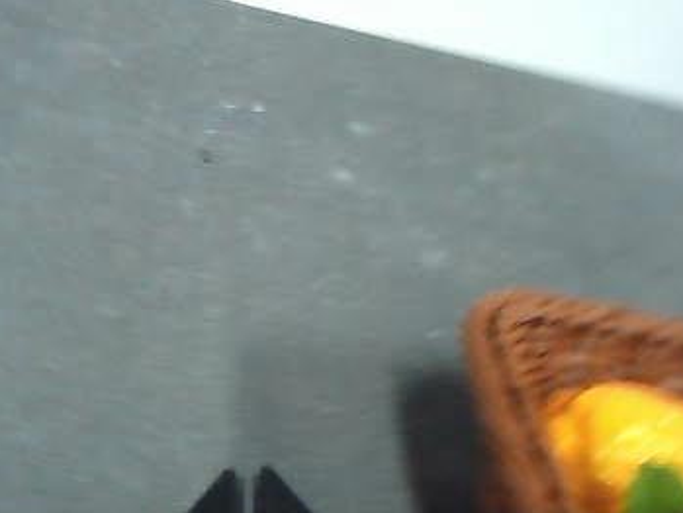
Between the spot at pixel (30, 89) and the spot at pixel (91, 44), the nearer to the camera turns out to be the spot at pixel (30, 89).
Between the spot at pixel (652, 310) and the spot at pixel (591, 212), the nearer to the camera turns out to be the spot at pixel (652, 310).
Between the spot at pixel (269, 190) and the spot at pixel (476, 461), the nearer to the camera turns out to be the spot at pixel (476, 461).
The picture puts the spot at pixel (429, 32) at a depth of 0.755 metres.
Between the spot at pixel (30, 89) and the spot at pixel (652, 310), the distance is 0.354 metres.
